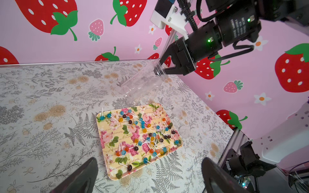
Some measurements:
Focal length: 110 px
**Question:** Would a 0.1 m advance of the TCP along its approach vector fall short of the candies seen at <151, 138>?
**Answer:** Yes

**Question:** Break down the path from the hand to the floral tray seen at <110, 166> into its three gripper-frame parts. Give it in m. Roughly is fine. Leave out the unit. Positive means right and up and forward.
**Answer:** -0.11, -0.21, +0.13

